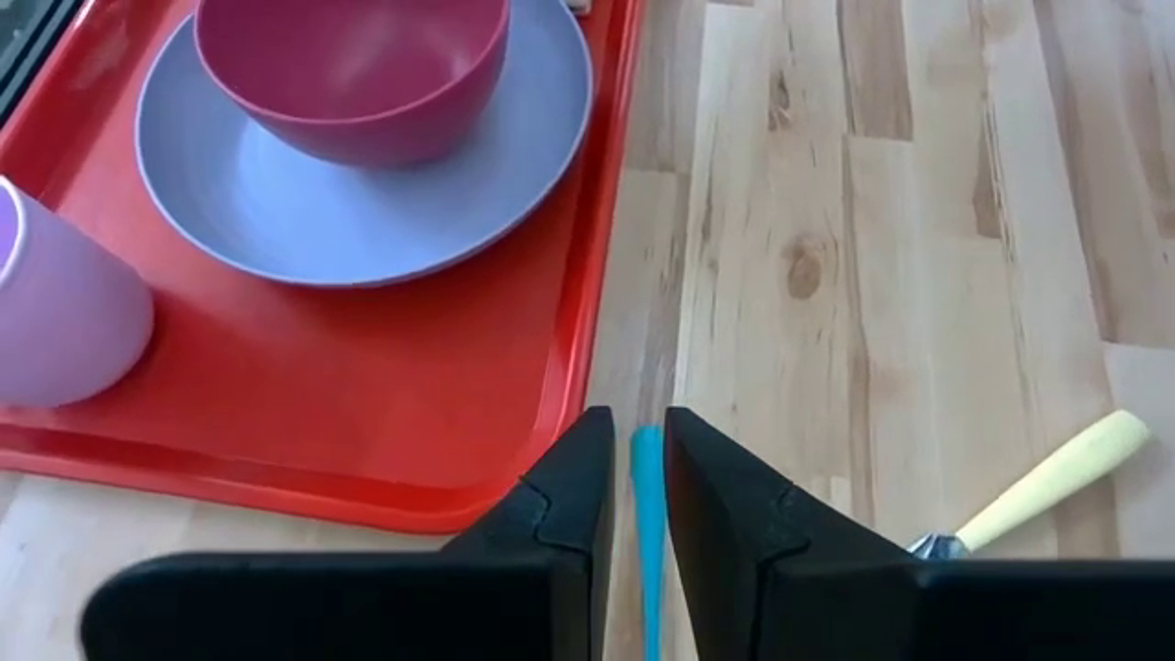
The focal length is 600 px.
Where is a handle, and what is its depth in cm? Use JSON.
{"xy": [1098, 448], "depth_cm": 27.3}
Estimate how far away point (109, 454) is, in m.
0.276
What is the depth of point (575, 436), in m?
0.092
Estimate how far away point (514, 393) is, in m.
0.299
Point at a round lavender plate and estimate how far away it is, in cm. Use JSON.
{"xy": [316, 223], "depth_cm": 33.1}
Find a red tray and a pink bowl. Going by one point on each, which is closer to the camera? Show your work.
Red tray: pixel (357, 406), depth ~ 29.7 cm
Pink bowl: pixel (360, 74), depth ~ 35.3 cm
Depths: 29.7 < 35.3
Closer to the camera: red tray
